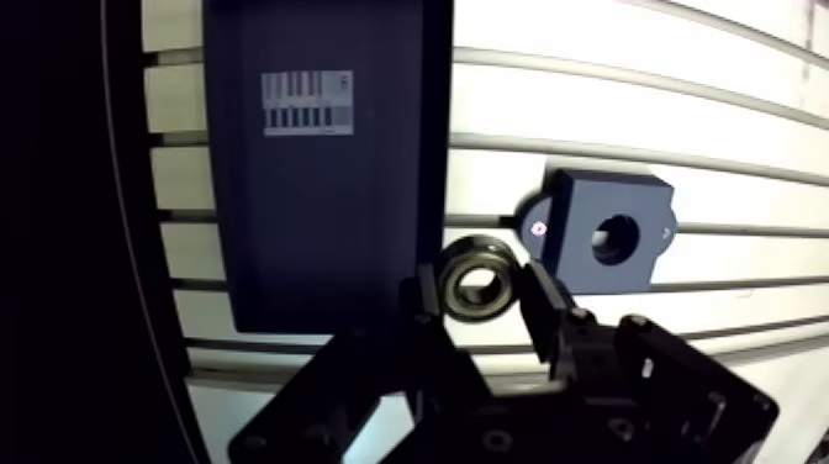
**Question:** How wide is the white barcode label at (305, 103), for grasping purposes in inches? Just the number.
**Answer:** 1.4

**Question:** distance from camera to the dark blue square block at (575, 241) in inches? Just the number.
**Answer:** 10.6

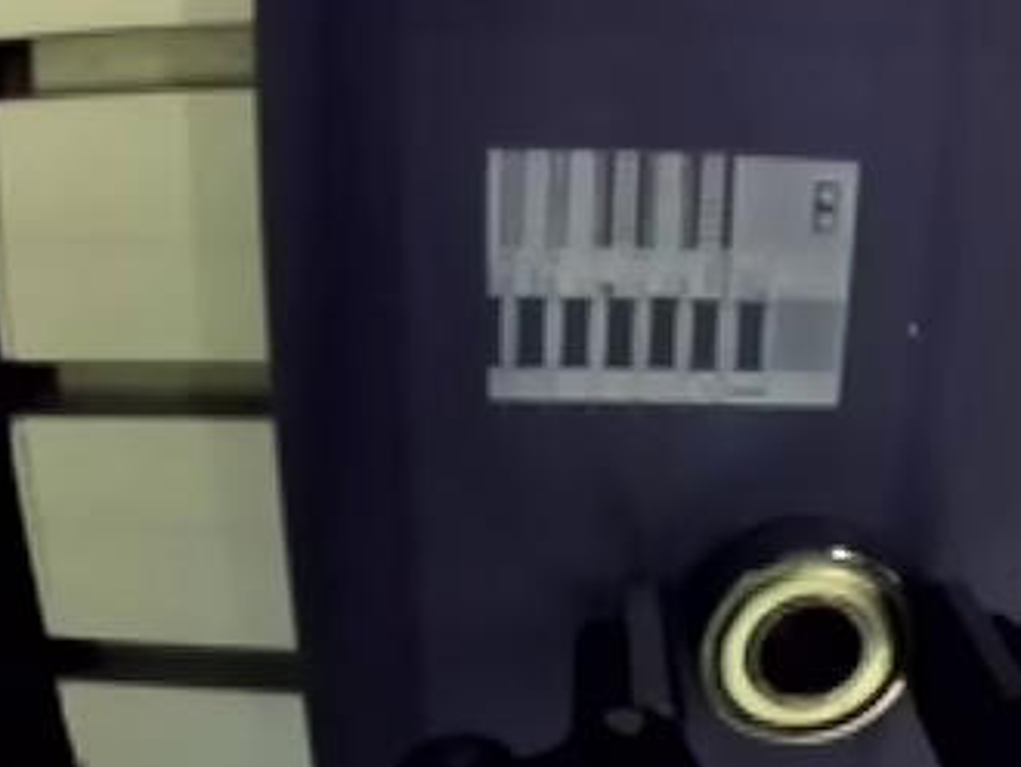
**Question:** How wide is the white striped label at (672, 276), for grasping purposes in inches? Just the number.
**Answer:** 2.0

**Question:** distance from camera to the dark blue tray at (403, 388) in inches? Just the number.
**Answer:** 6.5

